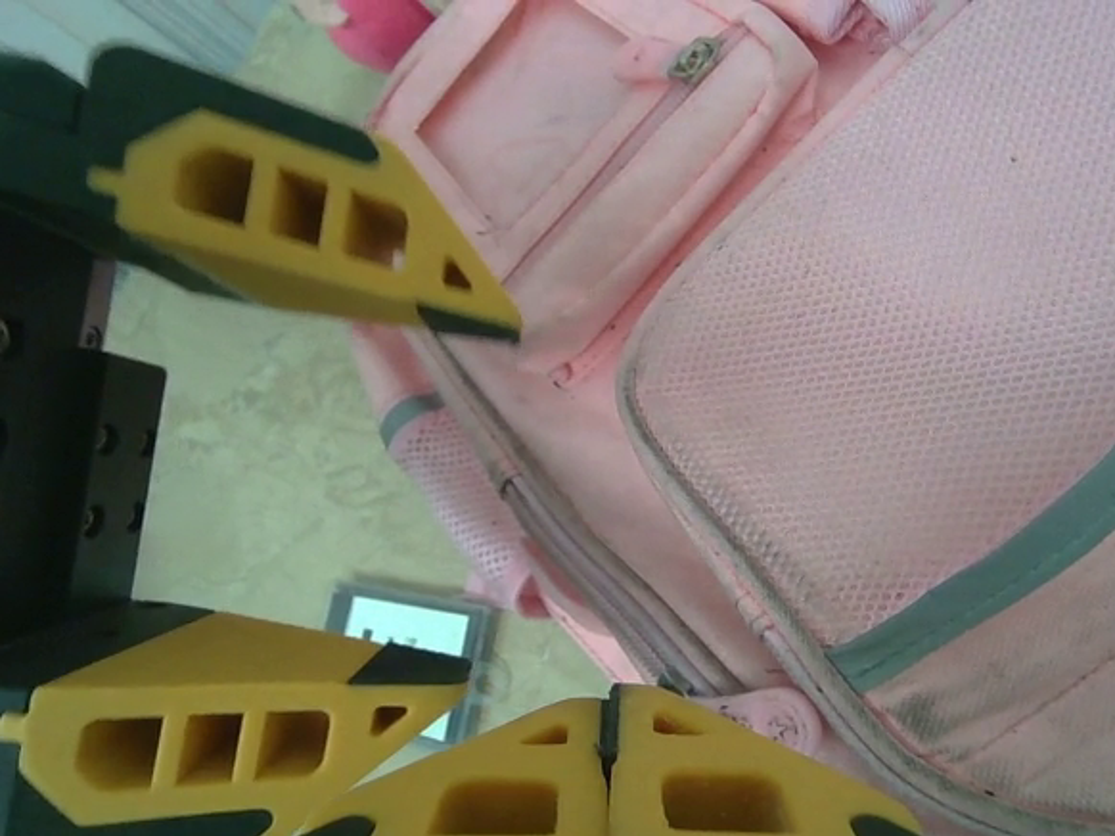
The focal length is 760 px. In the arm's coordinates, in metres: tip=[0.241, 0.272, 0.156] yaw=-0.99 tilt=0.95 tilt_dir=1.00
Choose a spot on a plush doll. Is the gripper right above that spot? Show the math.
Plush doll: pixel (372, 29)
Where the gripper would land: (766, 736)
Gap right in the image ≈ -0.195 m
Gap up in the image ≈ 0.334 m
Image right, in the arm's axes = (cos(yaw), sin(yaw)) = (cos(-0.99), sin(-0.99)) = (0.549, -0.836)
Image up, in the arm's axes = (-sin(yaw), cos(yaw)) = (0.836, 0.549)
Move = gap right × image right + gap up × image up = -0.195 × (0.549, -0.836) + 0.334 × (0.836, 0.549) = (0.172, 0.346) m
Goal = tip + move = (0.241, 0.272) + (0.172, 0.346) = (0.413, 0.618) m
Distance to move = √(0.172² + 0.346²) = 0.386 m
Lined up (within 0.02 m)? 0.386 ≥ 0.02, so no
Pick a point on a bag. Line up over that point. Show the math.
Bag: pixel (891, 468)
Where the gripper would land: (766, 736)
Gap right in the image ≈ 0.028 m
Gap up in the image ≈ 0.048 m
Image right, in the arm's axes = (cos(yaw), sin(yaw)) = (cos(-0.99), sin(-0.99)) = (0.549, -0.836)
Image up, in the arm's axes = (-sin(yaw), cos(yaw)) = (0.836, 0.549)
Move = gap right × image right + gap up × image up = 0.028 × (0.549, -0.836) + 0.048 × (0.836, 0.549) = (0.056, 0.003) m
Goal = tip + move = (0.241, 0.272) + (0.056, 0.003) = (0.297, 0.275) m
Distance to move = √(0.056² + 0.003²) = 0.056 m
Lined up to begin with (within 0.02 m)? 0.056 ≥ 0.02, so no
